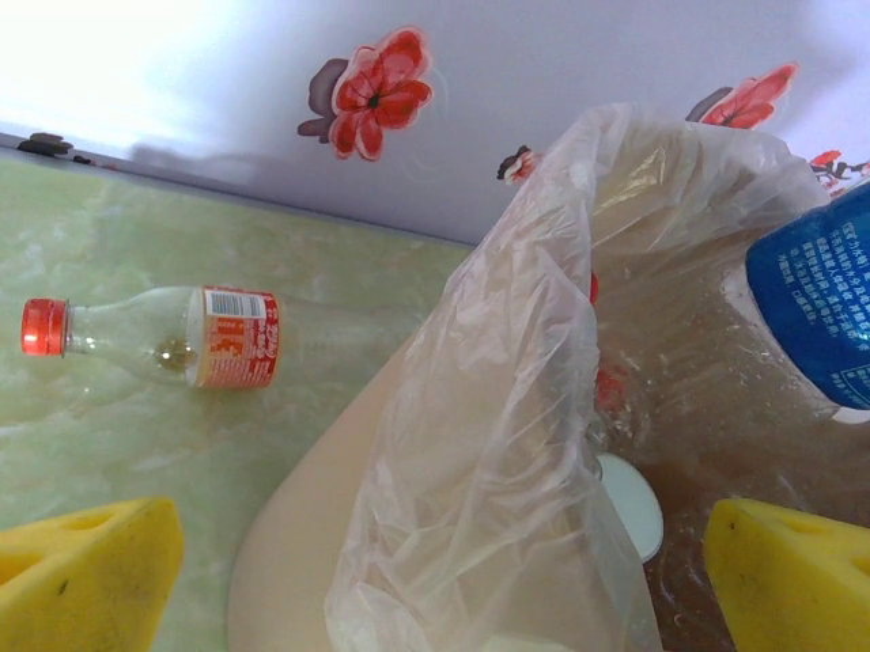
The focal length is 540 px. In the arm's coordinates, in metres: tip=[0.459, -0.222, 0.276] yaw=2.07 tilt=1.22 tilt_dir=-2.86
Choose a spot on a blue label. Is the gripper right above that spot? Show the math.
Blue label: at (808, 270)
Where the gripper would land: (183, 636)
Offset right in the picture: about 0.096 m
Offset up in the picture: about 0.070 m
Picture right, in the arm's axes = (cos(yaw), sin(yaw)) = (cos(2.07), sin(2.07)) = (-0.479, 0.878)
Picture up, in the arm's axes = (-sin(yaw), cos(yaw)) = (-0.878, -0.479)
Move = offset right * picture right + offset up * picture up = 0.096 * (-0.479, 0.878) + 0.070 * (-0.878, -0.479) = (-0.107, 0.051) m
New position = tip + move = (0.459, -0.222) + (-0.107, 0.051) = (0.352, -0.171) m
Distance to move = sqrt((-0.107)^2 + 0.051^2) = 0.119 m
Lined up (within 0.02 m)? 0.119 >= 0.02, so no
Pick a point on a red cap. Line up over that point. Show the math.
Red cap: at (44, 319)
Where the gripper would land: (183, 636)
Offset right in the picture: about -0.114 m
Offset up in the picture: about 0.128 m
Picture right, in the arm's axes = (cos(yaw), sin(yaw)) = (cos(2.07), sin(2.07)) = (-0.479, 0.878)
Picture up, in the arm's axes = (-sin(yaw), cos(yaw)) = (-0.878, -0.479)
Move = offset right * picture right + offset up * picture up = -0.114 * (-0.479, 0.878) + 0.128 * (-0.878, -0.479) = (-0.058, -0.161) m
New position = tip + move = (0.459, -0.222) + (-0.058, -0.161) = (0.401, -0.383) m
Distance to move = sqrt((-0.058)^2 + (-0.161)^2) = 0.171 m
Already lined up (within 0.02 m)? 0.171 >= 0.02, so no
